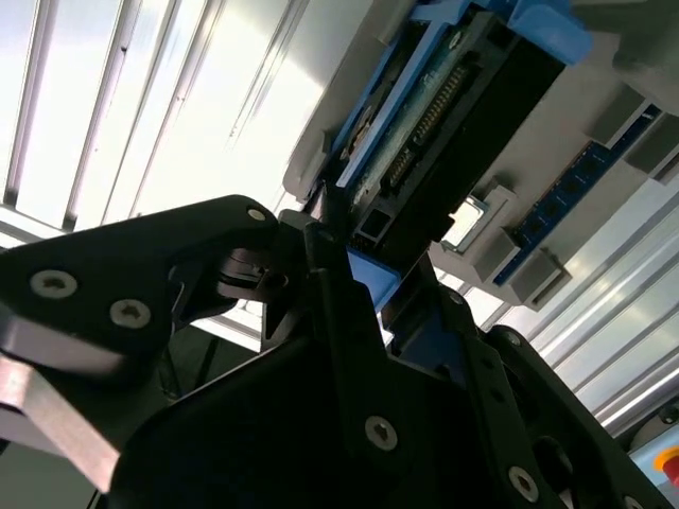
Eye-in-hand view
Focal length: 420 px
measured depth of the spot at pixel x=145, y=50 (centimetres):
24.4
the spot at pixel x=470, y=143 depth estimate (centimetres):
10.9
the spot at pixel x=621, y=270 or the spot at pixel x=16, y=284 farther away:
spot at pixel x=621, y=270
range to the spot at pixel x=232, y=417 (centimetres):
6.4
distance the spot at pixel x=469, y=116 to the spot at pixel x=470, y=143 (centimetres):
0.7
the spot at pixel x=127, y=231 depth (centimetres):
8.4
